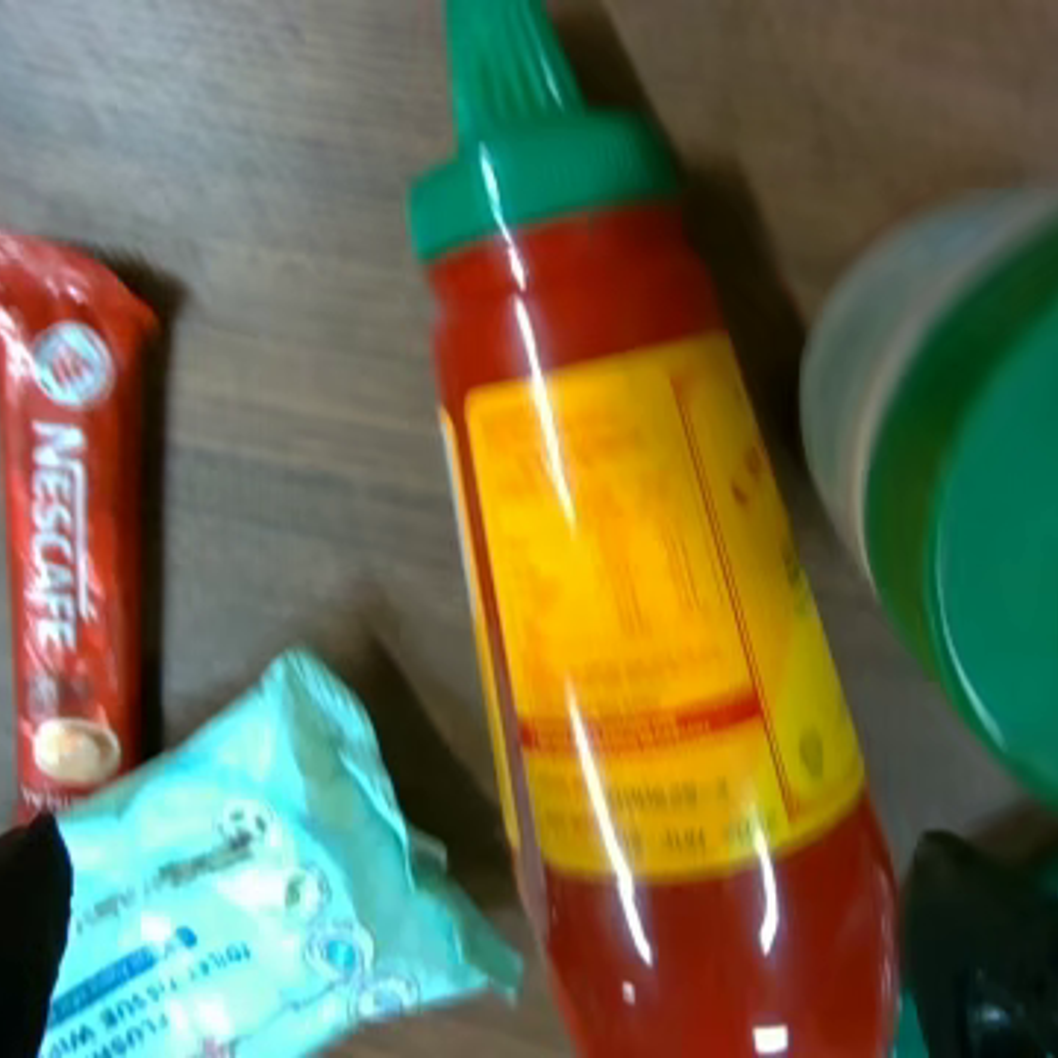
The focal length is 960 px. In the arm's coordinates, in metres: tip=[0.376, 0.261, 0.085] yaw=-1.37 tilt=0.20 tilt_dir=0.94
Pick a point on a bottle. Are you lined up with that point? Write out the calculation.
Bottle: at (692, 827)
Where the gripper would land: (528, 683)
Error right in the image: about 0.024 m
Error up in the image: about -0.016 m
Image right, in the arm's axes = (cos(yaw), sin(yaw)) = (cos(-1.37), sin(-1.37)) = (0.199, -0.980)
Image up, in the arm's axes = (-sin(yaw), cos(yaw)) = (0.980, 0.199)
Move = error right * image right + error up * image up = 0.024 * (0.199, -0.980) + (-0.016) * (0.980, 0.199) = (-0.011, -0.027) m
Goal = tip + move = (0.376, 0.261) + (-0.011, -0.027) = (0.365, 0.234) m
Distance to move = sqrt((-0.011)^2 + (-0.027)^2) = 0.029 m
Lined up (within 0.02 m)? 0.029 >= 0.02, so no
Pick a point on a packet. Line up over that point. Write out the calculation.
Packet: at (274, 927)
Where the gripper would land: (528, 683)
Error right in the image: about -0.050 m
Error up in the image: about -0.064 m
Image right, in the arm's axes = (cos(yaw), sin(yaw)) = (cos(-1.37), sin(-1.37)) = (0.199, -0.980)
Image up, in the arm's axes = (-sin(yaw), cos(yaw)) = (0.980, 0.199)
Move = error right * image right + error up * image up = -0.050 * (0.199, -0.980) + (-0.064) * (0.980, 0.199) = (-0.073, 0.036) m
Goal = tip + move = (0.376, 0.261) + (-0.073, 0.036) = (0.303, 0.297) m
Distance to move = sqrt((-0.073)^2 + 0.036^2) = 0.081 m
Lined up before the move (within 0.02 m)? 0.081 >= 0.02, so no
